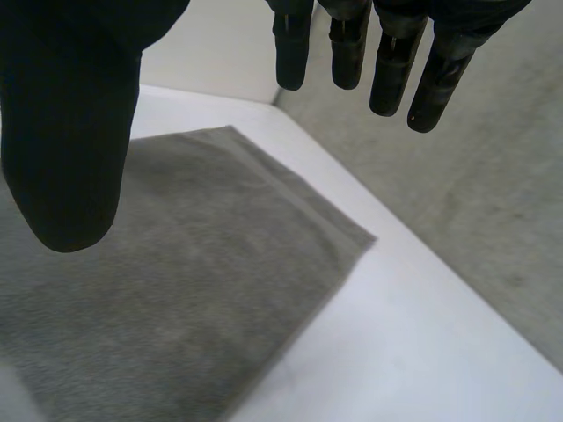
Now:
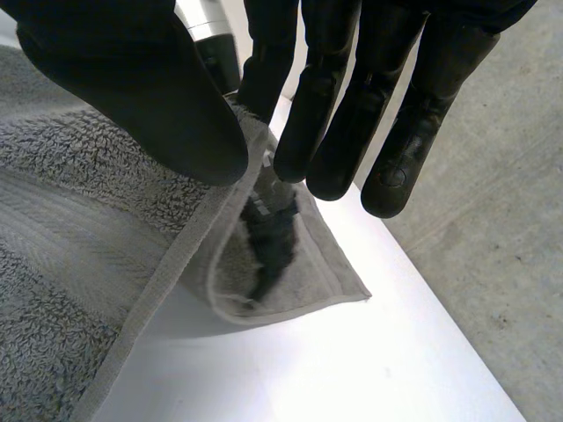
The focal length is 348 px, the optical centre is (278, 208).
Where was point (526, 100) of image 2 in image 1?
[494, 58]
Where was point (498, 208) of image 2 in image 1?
[489, 171]
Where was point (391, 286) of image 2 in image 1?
[396, 272]
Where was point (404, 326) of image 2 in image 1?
[413, 311]
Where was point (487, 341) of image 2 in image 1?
[506, 301]
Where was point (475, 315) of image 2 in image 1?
[489, 278]
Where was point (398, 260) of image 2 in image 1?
[403, 242]
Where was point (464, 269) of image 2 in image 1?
[470, 236]
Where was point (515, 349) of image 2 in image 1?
[534, 304]
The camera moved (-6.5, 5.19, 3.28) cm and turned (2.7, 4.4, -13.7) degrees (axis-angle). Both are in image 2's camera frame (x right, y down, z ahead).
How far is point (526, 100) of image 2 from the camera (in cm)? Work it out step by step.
In image 1: (494, 58)
Lens distortion: small
Without the rotation = (494, 58) rotated by (-2.7, -4.4, 13.7) degrees = (481, 132)
Parallax in x = 481 − 526 = -45 px
Pixels from centre = 481 − 278 = 203 px
Depth = (focal length × move right − pixels from centre × move ahead) ÷ parallax = (348 × (-6.5) − 203 × 3.28) ÷ (-45) = (-2262 − 665.84) ÷ (-45) = -2927.84 ÷ (-45) = 65.1 cm
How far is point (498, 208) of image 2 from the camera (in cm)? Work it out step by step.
In image 1: (489, 171)
Lens distortion: small
Without the rotation = (489, 171) rotated by (-2.7, -4.4, 13.7) degrees = (455, 234)
Parallax in x = 455 − 498 = -43 px
Pixels from centre = 455 − 278 = 177 px
Depth = (focal length × move right − pixels from centre × move ahead) ÷ parallax = (348 × (-6.5) − 177 × 3.28) ÷ (-43) = (-2262 − 580.56) ÷ (-43) = -2842.56 ÷ (-43) = 66.1 cm
